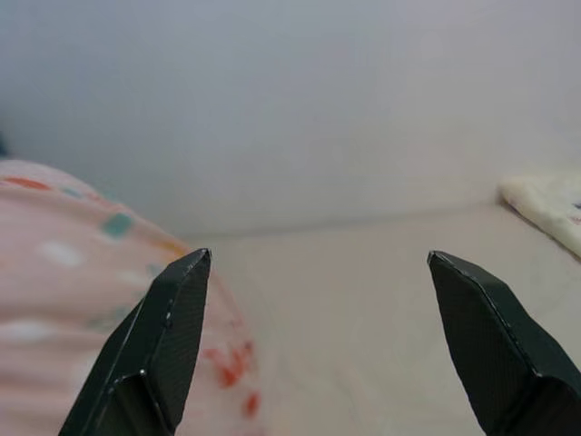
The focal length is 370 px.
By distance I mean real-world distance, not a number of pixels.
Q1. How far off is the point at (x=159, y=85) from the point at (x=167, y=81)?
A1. My estimate is 0.022 m.

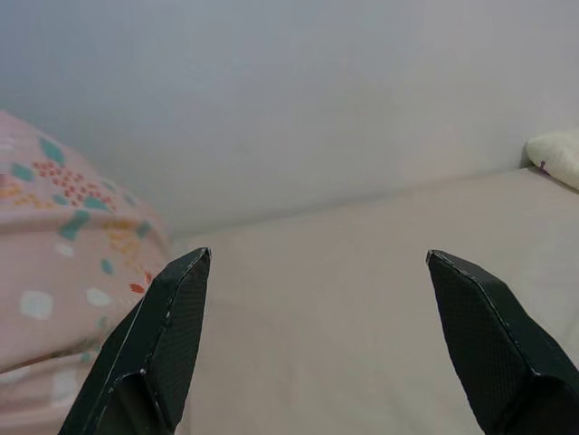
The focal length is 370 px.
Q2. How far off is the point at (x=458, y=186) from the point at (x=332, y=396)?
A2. My estimate is 0.629 m.

